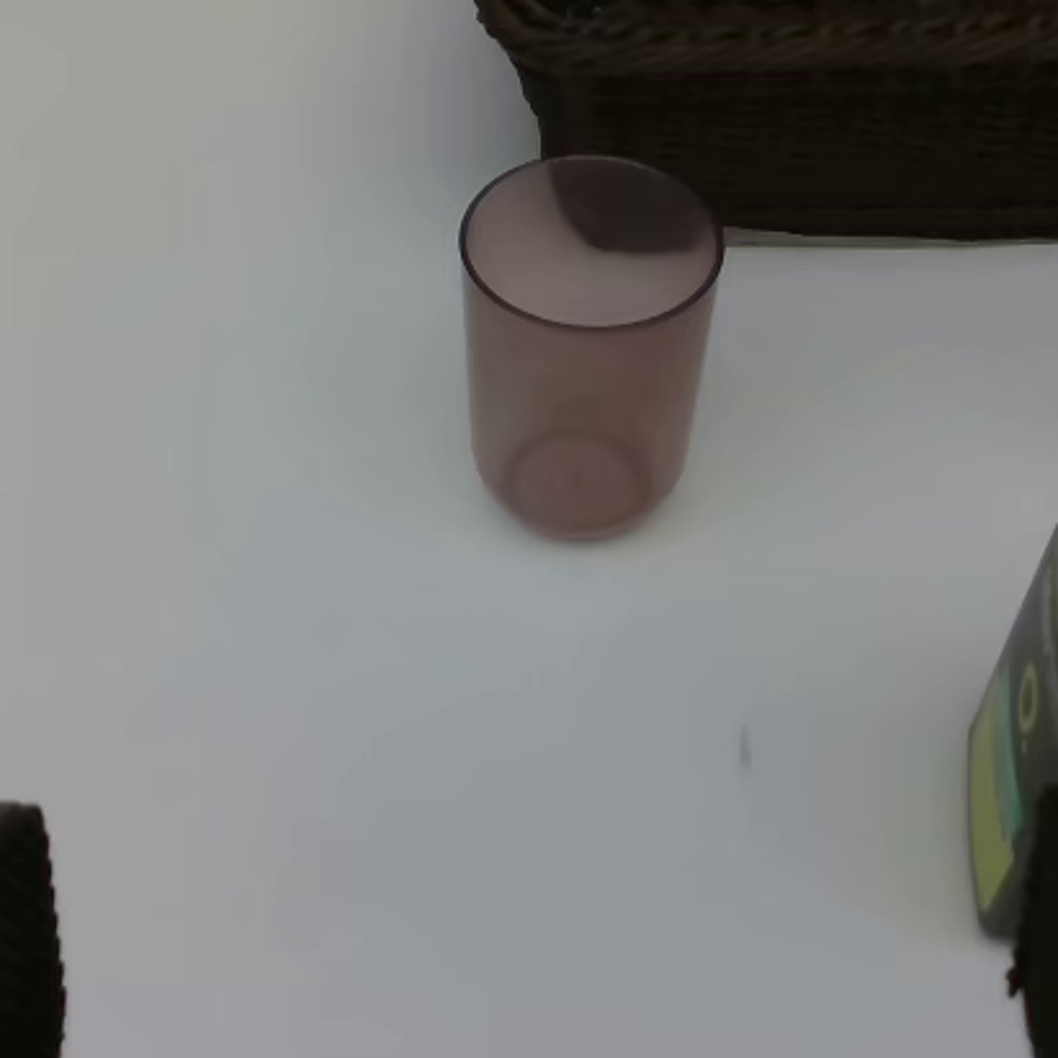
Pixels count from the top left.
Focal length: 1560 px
- Roughly how long would you say the cup at (588,343) is? Give it in cm. Round it. Digits only.
= 11
- quick check: the cup at (588,343) or the dark basket at (897,42) closer to cam?
= cup
- Can the hand, opened 3 centimetres, get around the cup at (588,343)? True or false?
= false
- How long would a straight line from the cup at (588,343) to the dark basket at (897,42) be? Give it in cm. Round it. Digits only.
= 15
